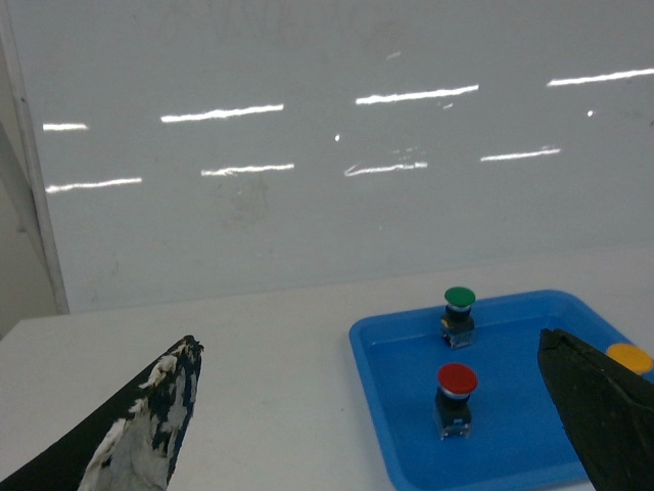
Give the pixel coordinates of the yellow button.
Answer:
[627,358]

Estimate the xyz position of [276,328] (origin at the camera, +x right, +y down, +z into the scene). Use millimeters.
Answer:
(-88, 108, 604)

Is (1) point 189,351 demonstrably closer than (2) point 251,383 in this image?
Yes

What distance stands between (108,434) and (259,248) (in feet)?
2.11

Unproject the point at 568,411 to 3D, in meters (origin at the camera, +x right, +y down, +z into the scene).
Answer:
(0.051, 0.034, 0.090)

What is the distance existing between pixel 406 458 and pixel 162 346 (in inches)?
14.76

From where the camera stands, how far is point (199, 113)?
0.65 m

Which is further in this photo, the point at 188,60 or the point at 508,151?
the point at 508,151

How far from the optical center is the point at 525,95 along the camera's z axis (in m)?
0.69

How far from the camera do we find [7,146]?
62.6cm

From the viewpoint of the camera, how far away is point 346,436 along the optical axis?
435 millimetres

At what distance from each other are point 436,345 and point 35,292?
0.68m

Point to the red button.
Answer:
(458,381)

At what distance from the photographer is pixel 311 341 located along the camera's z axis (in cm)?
57.5

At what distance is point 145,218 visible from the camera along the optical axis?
0.68m

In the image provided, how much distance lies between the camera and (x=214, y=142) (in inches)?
26.02

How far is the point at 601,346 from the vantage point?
50.9 cm

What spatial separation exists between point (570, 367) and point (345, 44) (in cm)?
66.4

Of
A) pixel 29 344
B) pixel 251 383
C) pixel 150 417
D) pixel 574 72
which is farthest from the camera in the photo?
pixel 574 72
